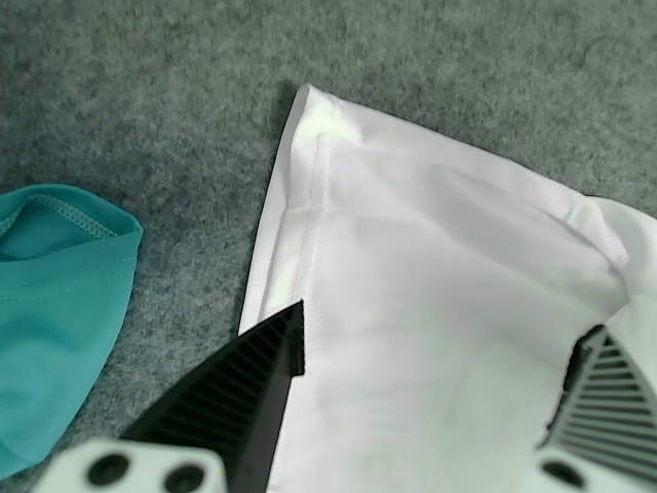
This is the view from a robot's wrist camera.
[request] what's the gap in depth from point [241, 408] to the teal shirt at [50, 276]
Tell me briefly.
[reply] Close to 9.3 cm.
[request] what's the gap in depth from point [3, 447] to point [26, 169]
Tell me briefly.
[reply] Close to 3.0 cm.
